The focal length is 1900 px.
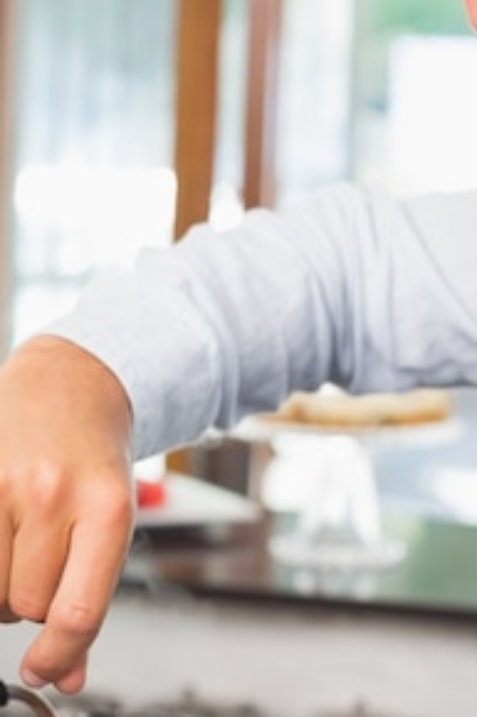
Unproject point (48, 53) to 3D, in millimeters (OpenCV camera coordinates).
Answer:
(-475, -761, 4720)

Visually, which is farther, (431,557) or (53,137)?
(53,137)

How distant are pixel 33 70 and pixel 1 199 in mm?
331

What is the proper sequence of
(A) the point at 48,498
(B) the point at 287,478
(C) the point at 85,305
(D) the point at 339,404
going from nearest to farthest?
(A) the point at 48,498 → (C) the point at 85,305 → (D) the point at 339,404 → (B) the point at 287,478

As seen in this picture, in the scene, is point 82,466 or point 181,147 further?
point 181,147

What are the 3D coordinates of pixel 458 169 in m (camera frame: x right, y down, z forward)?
(0.70, -0.60, 5.99)

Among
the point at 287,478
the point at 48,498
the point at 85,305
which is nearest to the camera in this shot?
the point at 48,498

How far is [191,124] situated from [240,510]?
2.23m

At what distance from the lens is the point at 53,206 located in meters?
4.77

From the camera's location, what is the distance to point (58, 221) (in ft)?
15.6

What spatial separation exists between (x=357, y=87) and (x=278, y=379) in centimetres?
409

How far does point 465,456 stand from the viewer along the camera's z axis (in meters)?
5.99

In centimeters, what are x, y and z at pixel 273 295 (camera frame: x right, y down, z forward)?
(2, -4, 135)

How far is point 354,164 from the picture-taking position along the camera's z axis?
5465 millimetres

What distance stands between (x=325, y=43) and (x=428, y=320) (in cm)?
406

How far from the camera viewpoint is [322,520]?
2.36 metres

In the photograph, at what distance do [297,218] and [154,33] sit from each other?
333 cm

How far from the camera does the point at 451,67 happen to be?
6103 mm

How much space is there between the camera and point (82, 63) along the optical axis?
4.72 metres

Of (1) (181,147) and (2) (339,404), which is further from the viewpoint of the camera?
(1) (181,147)

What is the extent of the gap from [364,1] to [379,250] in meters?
4.18

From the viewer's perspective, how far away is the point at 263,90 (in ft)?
14.9

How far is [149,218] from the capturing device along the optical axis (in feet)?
15.5
